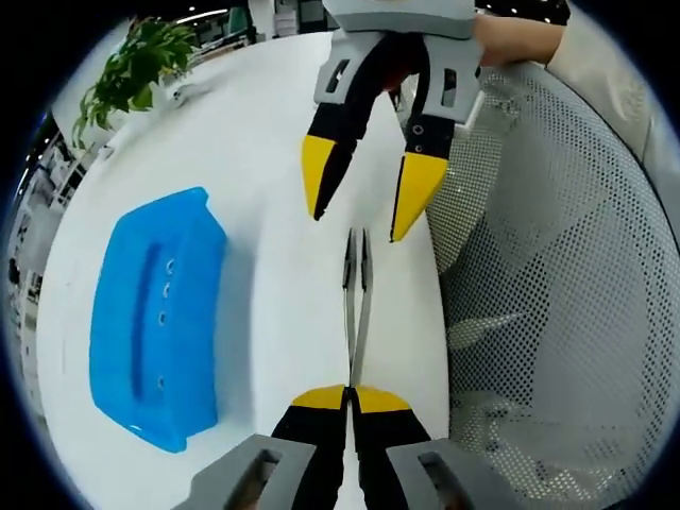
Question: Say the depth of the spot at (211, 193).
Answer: 19 centimeters

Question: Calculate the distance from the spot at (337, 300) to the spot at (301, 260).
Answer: 4 centimeters

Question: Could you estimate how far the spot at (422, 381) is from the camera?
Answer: 13 centimeters

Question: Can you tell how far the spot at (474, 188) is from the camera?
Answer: 18 centimeters

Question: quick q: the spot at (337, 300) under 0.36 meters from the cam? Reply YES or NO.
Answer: YES

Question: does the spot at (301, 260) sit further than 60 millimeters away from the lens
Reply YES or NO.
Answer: YES

